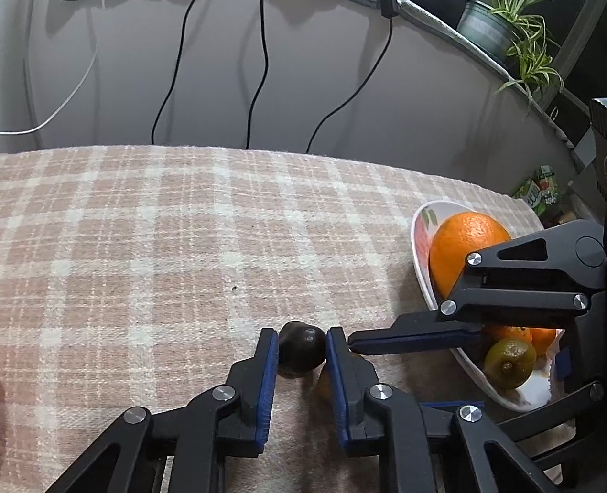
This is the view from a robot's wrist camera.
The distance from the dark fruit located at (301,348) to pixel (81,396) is 10.1 cm.
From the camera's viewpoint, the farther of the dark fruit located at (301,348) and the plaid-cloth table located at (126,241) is the plaid-cloth table.
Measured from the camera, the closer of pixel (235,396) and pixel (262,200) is pixel (235,396).
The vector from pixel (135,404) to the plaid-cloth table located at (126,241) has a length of 8.7 cm.
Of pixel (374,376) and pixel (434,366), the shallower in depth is pixel (374,376).
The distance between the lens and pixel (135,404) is 9.4 cm.
